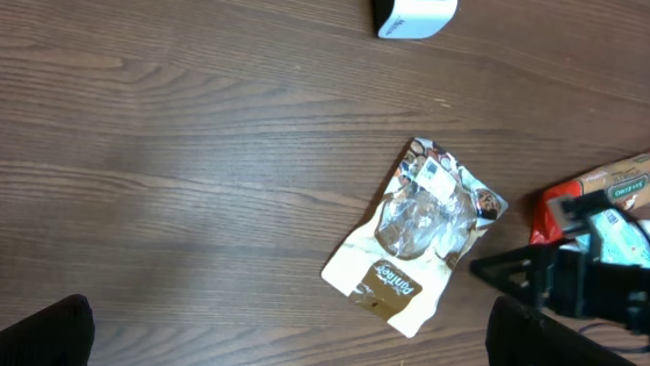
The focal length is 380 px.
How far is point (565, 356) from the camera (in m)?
0.068
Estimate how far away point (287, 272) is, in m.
0.447
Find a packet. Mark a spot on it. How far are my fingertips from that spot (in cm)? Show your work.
Where the fingertips would meet: pixel (281, 316), depth: about 9.5 cm
Packet: pixel (389, 268), depth: about 48.4 cm
Forward = object depth - fingertip depth = 48.4 - 9.5 = 38.9 cm
Right of the fingertips: about 13.5 cm
Down from the fingertips: about 7.7 cm
Total distance = sqrt(forward^2 + right^2 + down^2) = sqrt(38.9^2 + 13.5^2 + 7.7^2) = 41.9 cm
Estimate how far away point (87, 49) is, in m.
0.401
